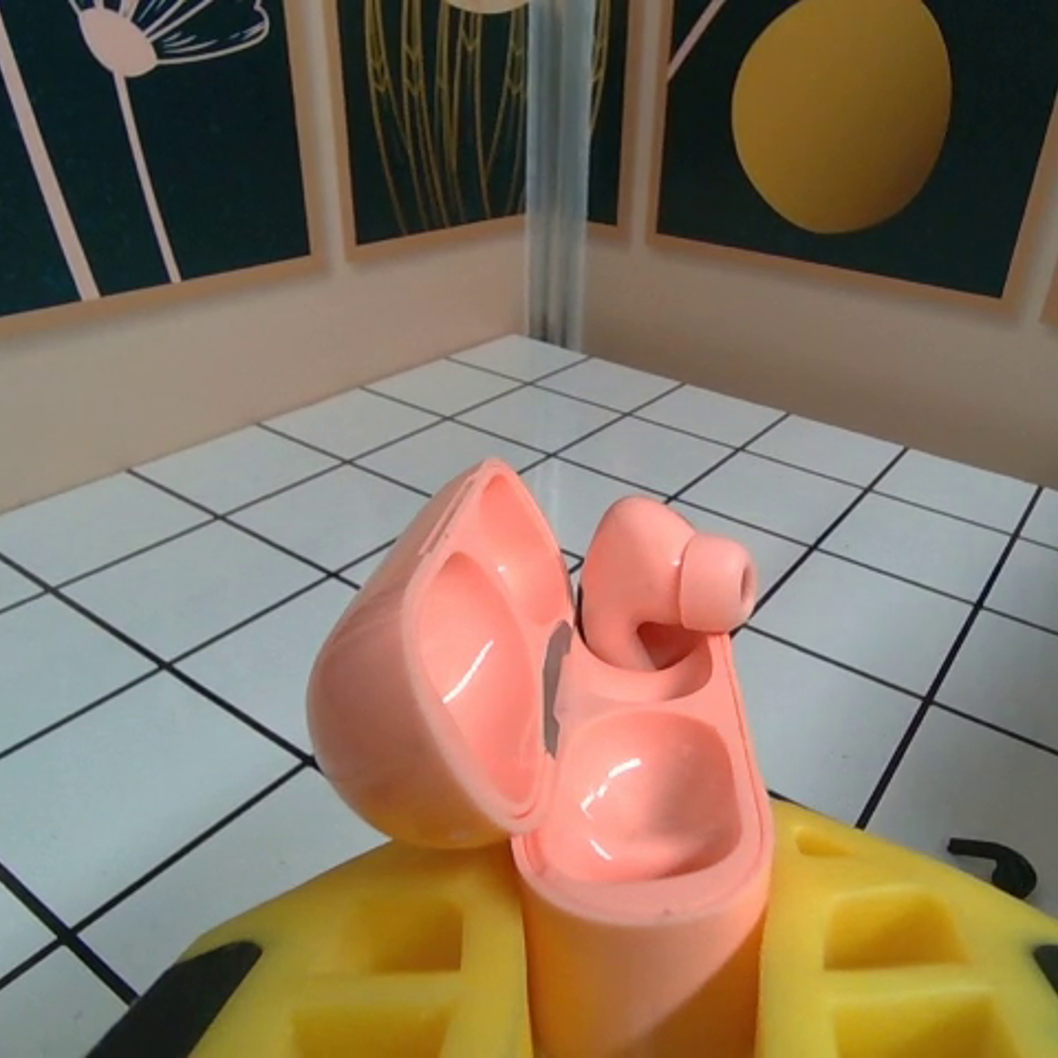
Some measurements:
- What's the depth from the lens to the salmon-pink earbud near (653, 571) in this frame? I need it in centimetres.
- The depth is 10.0cm.
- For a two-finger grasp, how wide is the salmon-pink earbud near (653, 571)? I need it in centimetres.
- About 1.9cm, judging by the image.
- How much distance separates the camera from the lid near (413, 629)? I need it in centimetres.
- I'd estimate 6.3cm.
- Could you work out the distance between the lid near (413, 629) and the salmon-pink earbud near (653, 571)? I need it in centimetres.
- I'd say 4.2cm.
